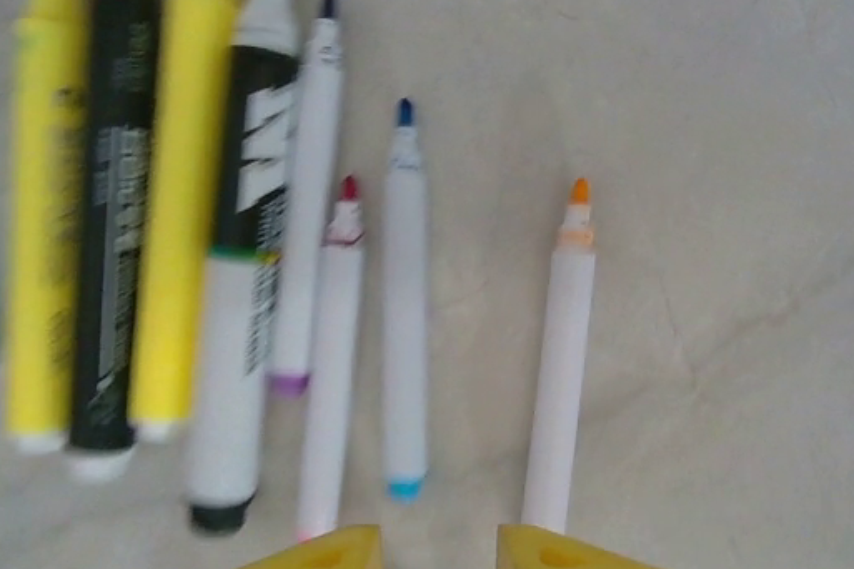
To drag the pens at column 403, row 311 away from the orange pen at column 556, row 378, should I pull it rightward in the picture? Format: JSON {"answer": "no"}
For a grab at the centre of this view, which way should the robot correct to get the orange pen at column 556, row 378, right or left? Format: JSON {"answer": "right"}
